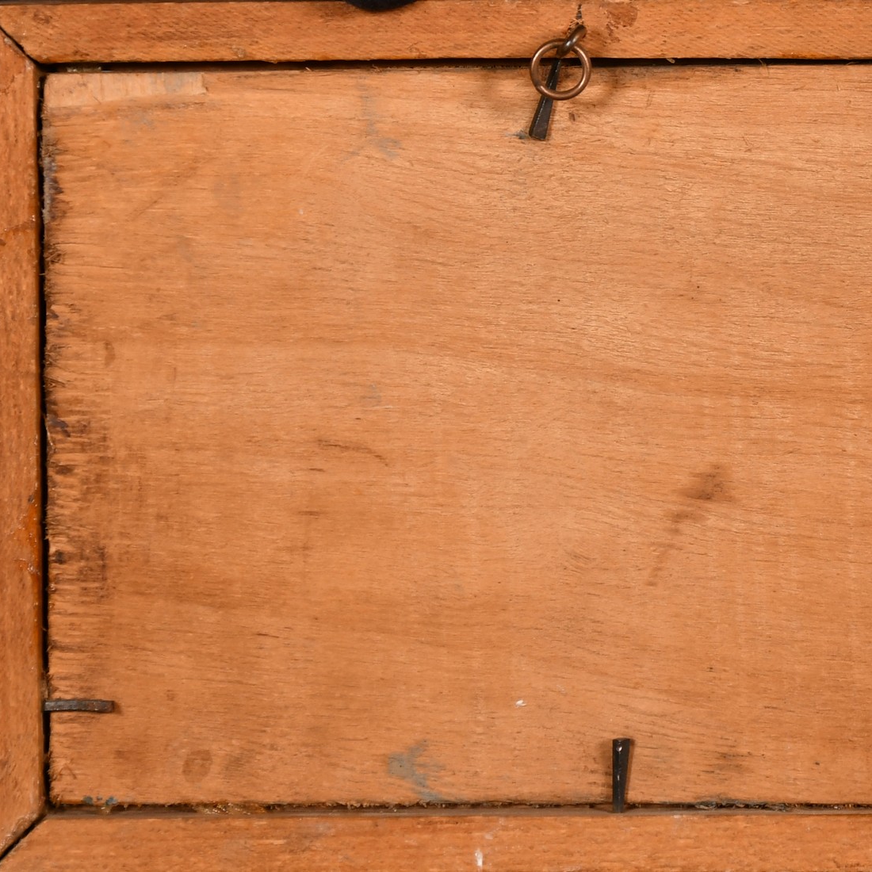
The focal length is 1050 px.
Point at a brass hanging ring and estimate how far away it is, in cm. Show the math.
Location: (559, 55)
Edges: (543, 95), (583, 25)
Span in the image = √((583 − 543)² + (95 − 25)²) = 81 px
Actual span ≈ 1.9 cm
Depth = focal length × actual span / span in the image = 1050 × 1.9 / 81 = 24.6 cm
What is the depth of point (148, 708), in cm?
24.8
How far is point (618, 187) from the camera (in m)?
0.249
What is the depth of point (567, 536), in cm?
24.9
